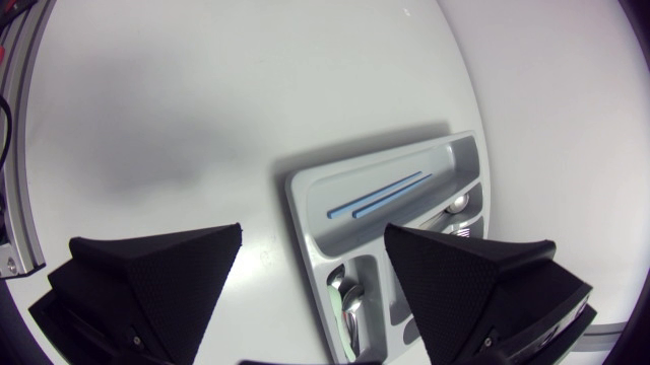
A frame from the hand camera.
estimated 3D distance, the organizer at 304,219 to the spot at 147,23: 9.7 inches
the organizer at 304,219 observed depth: 7.4 inches
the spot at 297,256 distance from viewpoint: 8.5 inches
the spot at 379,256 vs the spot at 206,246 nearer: The spot at 206,246
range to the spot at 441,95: 15.5 inches
